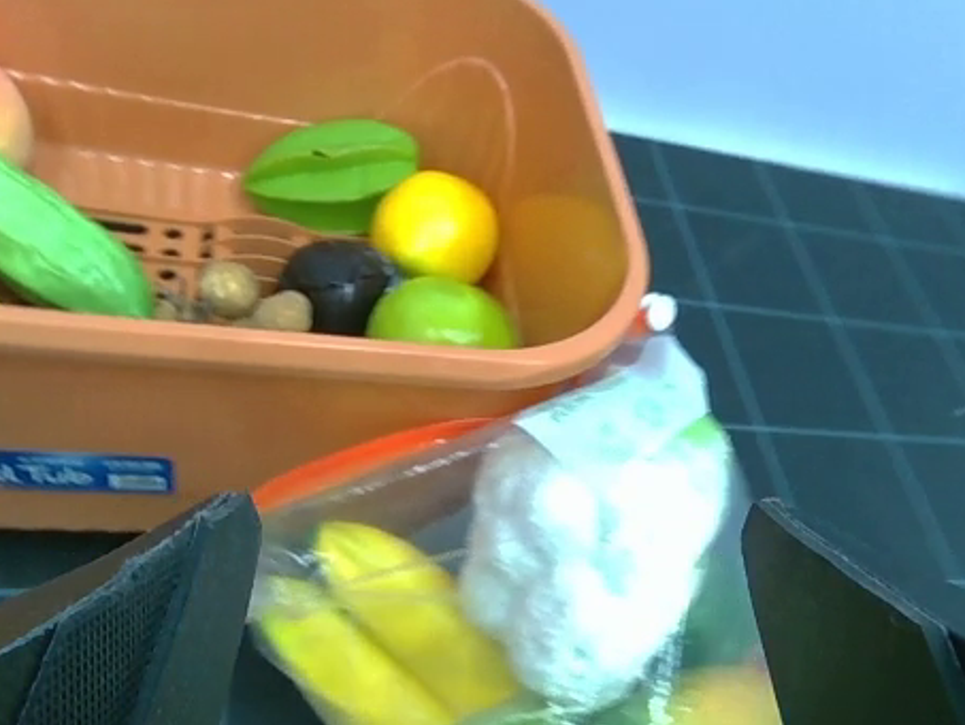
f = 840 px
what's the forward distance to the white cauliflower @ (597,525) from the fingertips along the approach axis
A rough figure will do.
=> approx. 6 cm
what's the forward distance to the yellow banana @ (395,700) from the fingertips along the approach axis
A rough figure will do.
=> approx. 2 cm
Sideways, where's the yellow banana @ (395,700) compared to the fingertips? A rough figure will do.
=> left by 4 cm
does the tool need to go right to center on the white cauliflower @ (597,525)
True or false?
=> true
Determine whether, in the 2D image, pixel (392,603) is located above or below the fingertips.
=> below
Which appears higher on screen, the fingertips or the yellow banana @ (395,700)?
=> the fingertips
